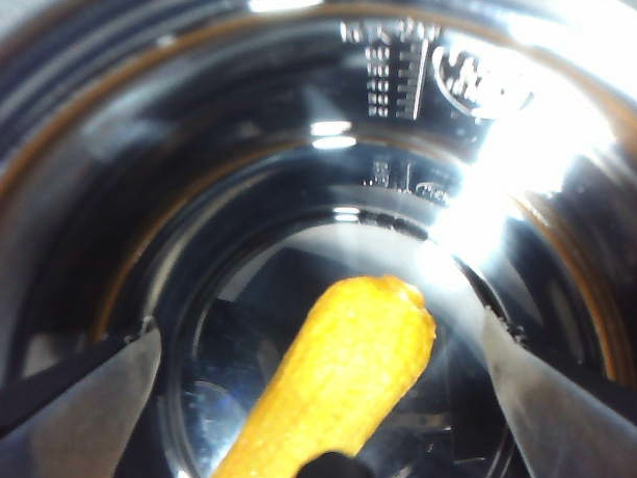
distance camera pixel (x=132, y=152)
(Unit: centimetres)

about 13.2 cm

depth of pixel (x=337, y=245)
(Unit: centimetres)

about 18.3 cm

pixel (x=261, y=64) further than 6 cm from cam
Return a boolean.

true

Camera-wise, pixel (x=609, y=461) or pixel (x=531, y=35), which is closer?

pixel (x=609, y=461)

Pixel (x=589, y=362) vs pixel (x=245, y=264): is the first one nearer the camera? Return a boolean.

true

Estimate the distance that separates pixel (x=531, y=35) and pixel (x=337, y=245). (Unit: centimetres)

about 10.2 cm

How far is pixel (x=261, y=64) from pixel (x=609, y=461)? (Unit: centimetres)

about 10.9 cm

